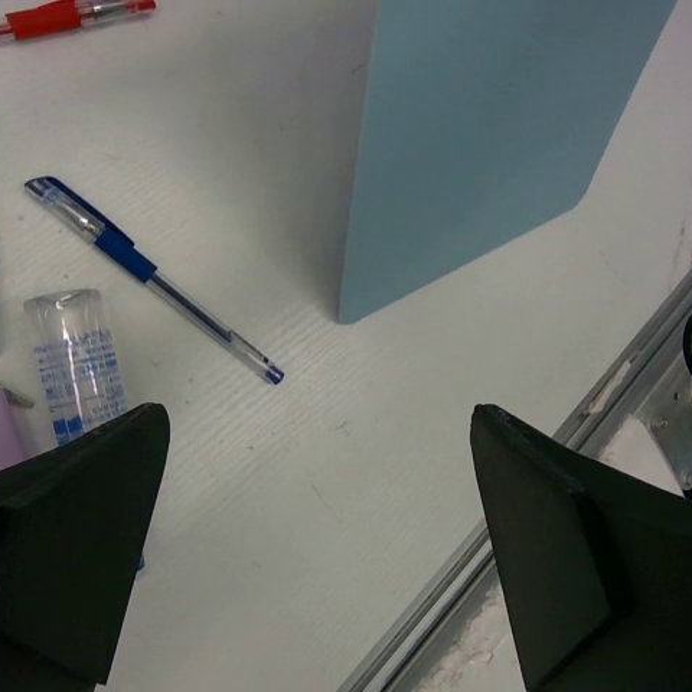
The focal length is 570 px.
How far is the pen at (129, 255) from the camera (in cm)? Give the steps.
Actual size ≈ 14.8 cm
Endpoints: (34, 179), (283, 378)
Size in the image = √((283 - 34)² + (378 - 179)²) = 319 px
Depth = focal length × actual size / size in the image = 570 × 14.8 / 319 = 26.4 cm
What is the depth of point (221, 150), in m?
0.29
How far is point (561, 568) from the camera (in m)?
0.09
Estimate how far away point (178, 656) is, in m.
0.28
